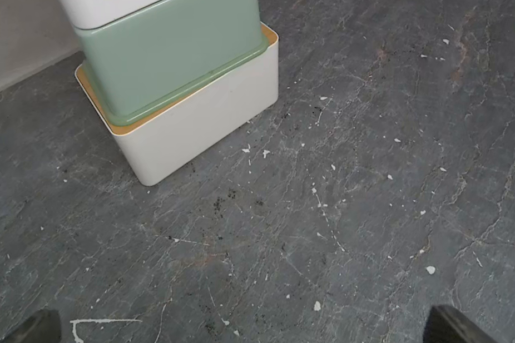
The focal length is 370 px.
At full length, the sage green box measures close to 17.6 centimeters.
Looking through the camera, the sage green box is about 35.5 centimeters away.
